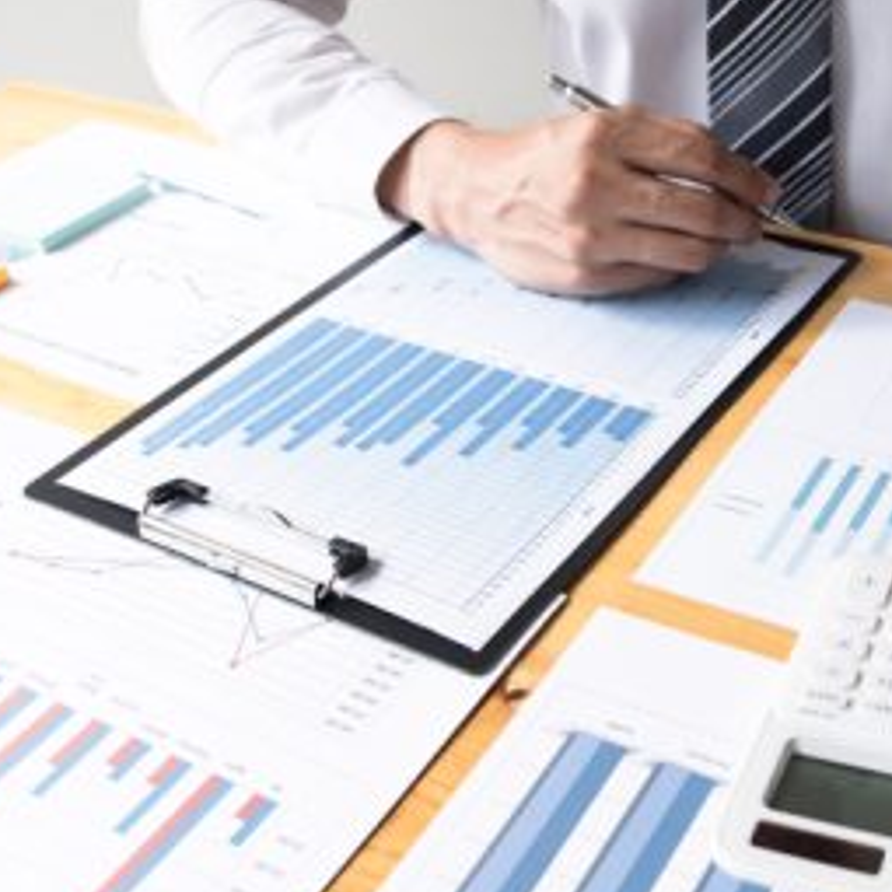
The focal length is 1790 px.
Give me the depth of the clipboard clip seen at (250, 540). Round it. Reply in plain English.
Around 68 cm.
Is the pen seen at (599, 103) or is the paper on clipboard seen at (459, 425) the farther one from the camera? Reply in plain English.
My answer is the pen.
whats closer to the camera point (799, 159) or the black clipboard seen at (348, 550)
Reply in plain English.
The black clipboard seen at (348, 550), it seems.
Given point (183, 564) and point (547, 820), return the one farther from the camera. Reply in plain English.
Point (183, 564) is further.
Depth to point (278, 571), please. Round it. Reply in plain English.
Maybe 66 cm.
